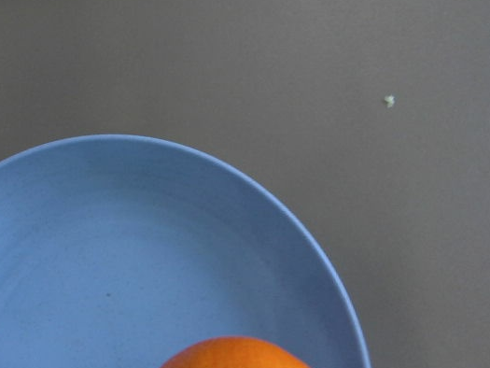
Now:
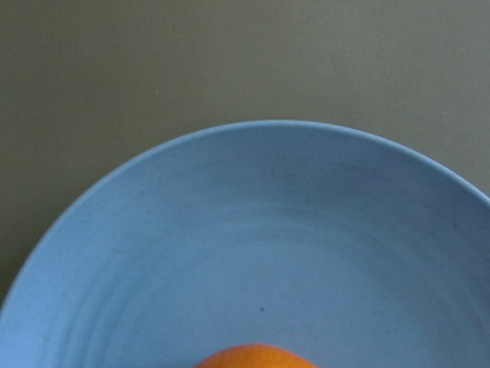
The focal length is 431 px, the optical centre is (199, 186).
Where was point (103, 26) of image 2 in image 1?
[31, 19]
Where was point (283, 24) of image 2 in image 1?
[195, 18]
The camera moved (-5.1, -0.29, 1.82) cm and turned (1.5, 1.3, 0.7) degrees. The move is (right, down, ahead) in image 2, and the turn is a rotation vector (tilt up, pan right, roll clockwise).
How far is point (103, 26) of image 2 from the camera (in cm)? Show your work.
Same point in image 1: (31, 19)
Lens distortion: small
Corrected for the turn = (31, 19) rotated by (-1.5, -1.3, -0.7) degrees = (19, 33)
Disparity in x = 19 − 103 = -84 px
Pixels from centre = 19 − 199 = -180 px
Depth = (focal length × move right − pixels from centre × move ahead) ÷ disparity = (431 × (-5.1) − (-180) × 1.82) ÷ (-84) = (-2198.1 − (-327.6)) ÷ (-84) = -1870.5 ÷ (-84) = 22.3 cm
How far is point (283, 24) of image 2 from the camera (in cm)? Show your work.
Same point in image 1: (195, 18)
Lens distortion: small
Corrected for the turn = (195, 18) rotated by (-1.5, -1.3, -0.7) degrees = (183, 31)
Disparity in x = 183 − 283 = -100 px
Pixels from centre = 183 − 199 = -16 px
Depth = (focal length × move right − pixels from centre × move ahead) ÷ disparity = (431 × (-5.1) − (-16) × 1.82) ÷ (-100) = (-2198.1 − (-29.12)) ÷ (-100) = -2168.98 ÷ (-100) = 21.7 cm
